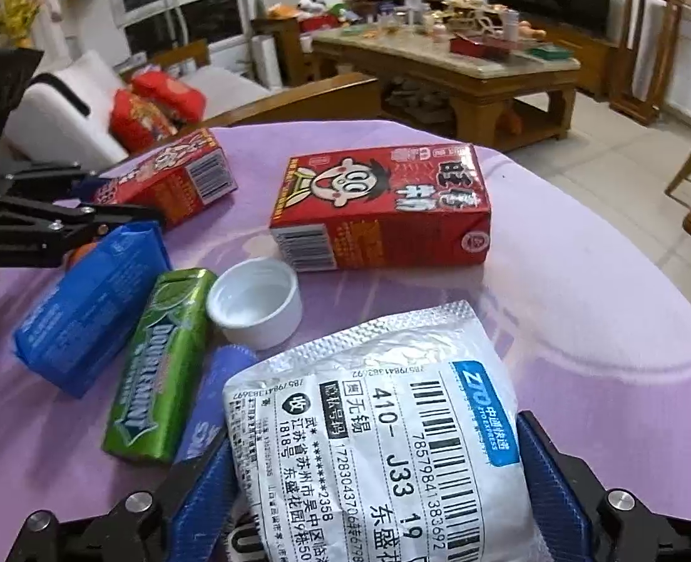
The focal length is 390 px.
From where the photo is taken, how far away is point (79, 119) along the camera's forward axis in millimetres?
671

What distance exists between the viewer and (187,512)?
67 millimetres

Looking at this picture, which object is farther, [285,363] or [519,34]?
[519,34]

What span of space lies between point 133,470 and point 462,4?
2347mm

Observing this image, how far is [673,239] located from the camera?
1.186m

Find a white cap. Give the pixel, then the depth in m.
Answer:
[253, 302], 0.141 m

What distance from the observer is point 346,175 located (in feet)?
0.502

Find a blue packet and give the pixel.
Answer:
(91, 309)

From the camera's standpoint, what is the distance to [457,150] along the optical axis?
15.8 cm

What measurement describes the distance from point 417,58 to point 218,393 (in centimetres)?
171.0

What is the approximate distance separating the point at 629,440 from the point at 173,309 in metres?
0.167

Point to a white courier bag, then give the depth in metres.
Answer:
(372, 472), 0.079 metres

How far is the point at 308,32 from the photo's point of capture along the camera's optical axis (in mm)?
2532

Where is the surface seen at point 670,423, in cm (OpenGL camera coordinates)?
(11.4, -4.7, -9.4)

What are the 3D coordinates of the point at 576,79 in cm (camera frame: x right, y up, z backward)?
(112.8, 106.4, -152.3)

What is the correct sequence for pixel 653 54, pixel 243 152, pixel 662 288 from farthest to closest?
1. pixel 653 54
2. pixel 243 152
3. pixel 662 288

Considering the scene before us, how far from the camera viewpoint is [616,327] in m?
0.125

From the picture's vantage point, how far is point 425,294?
149 millimetres

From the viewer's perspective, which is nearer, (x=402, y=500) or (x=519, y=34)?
(x=402, y=500)

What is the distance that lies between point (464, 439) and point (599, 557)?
0.044 m

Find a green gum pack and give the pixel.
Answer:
(159, 365)
